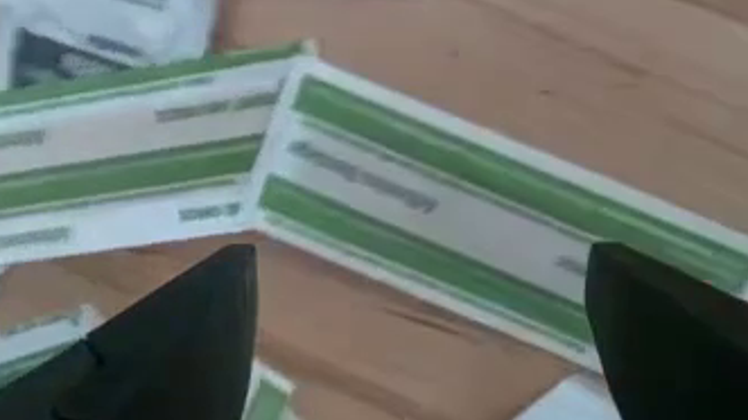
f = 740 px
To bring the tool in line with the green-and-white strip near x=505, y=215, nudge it right.
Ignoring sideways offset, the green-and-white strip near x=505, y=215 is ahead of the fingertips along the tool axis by 2 centimeters.
